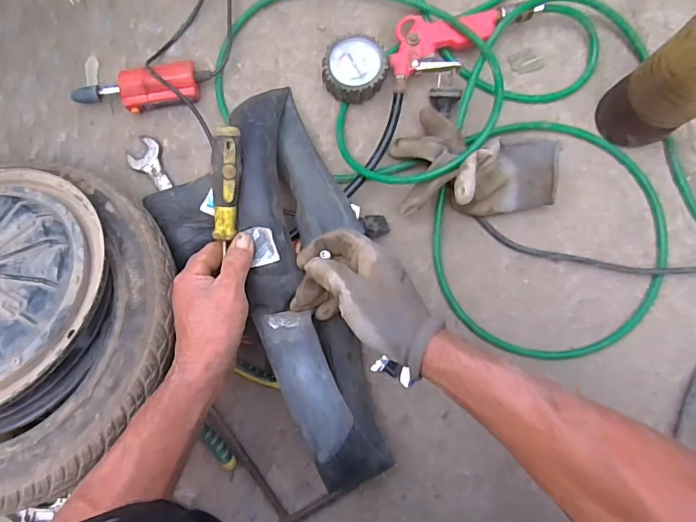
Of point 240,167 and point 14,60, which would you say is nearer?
point 240,167

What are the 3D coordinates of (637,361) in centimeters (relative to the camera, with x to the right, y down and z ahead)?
(30.7, 11.0, 58.6)

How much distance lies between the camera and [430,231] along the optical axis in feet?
1.86

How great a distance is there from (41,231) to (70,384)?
0.14 meters

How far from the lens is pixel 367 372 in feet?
1.80

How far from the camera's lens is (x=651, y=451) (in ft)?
1.09

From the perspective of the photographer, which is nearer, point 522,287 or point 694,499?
point 694,499

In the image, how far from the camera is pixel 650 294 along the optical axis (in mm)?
593

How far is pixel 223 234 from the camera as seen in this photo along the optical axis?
0.43 meters

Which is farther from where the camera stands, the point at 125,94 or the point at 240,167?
the point at 125,94

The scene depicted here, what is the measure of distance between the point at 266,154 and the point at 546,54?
0.38 m

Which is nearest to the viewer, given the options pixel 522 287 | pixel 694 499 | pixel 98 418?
pixel 694 499

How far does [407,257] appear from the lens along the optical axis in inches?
22.57

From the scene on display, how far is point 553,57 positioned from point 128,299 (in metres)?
0.55

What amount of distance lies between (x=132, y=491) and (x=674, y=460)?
35.6cm

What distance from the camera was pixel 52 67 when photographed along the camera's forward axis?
55.1 centimetres

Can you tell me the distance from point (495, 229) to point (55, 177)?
0.48m

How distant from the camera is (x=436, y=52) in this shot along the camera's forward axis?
0.58m

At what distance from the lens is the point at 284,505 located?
0.52m

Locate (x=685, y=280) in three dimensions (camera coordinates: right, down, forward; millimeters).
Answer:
(357, 21, 593)

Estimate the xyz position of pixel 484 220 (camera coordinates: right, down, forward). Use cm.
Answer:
(14.8, -4.6, 58.0)

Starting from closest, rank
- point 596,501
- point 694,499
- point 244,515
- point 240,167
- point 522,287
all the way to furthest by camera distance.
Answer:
point 694,499, point 596,501, point 240,167, point 244,515, point 522,287

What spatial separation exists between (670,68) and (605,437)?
0.34 m
